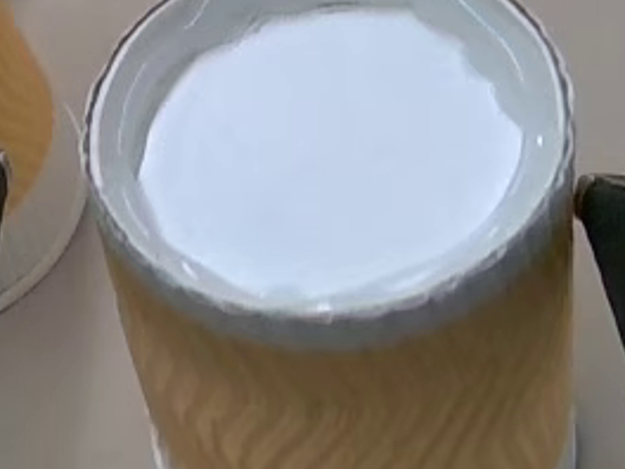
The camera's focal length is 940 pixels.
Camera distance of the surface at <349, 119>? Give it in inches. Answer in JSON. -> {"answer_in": 3.9}
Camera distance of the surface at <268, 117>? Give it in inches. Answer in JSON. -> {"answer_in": 3.9}
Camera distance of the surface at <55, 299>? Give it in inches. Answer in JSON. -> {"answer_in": 7.3}
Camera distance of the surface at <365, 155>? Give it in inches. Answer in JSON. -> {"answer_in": 3.8}
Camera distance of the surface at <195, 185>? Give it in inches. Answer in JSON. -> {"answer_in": 3.8}
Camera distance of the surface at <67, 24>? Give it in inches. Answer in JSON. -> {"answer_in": 8.8}
